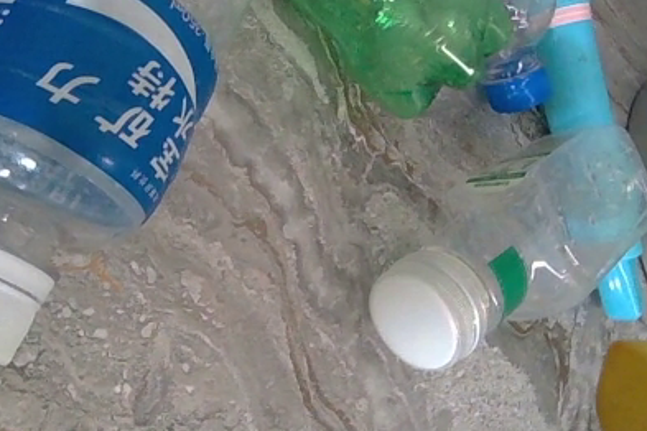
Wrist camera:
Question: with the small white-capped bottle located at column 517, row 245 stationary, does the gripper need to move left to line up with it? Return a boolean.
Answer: False

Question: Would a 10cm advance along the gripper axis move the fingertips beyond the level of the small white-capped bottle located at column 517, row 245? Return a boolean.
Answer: False

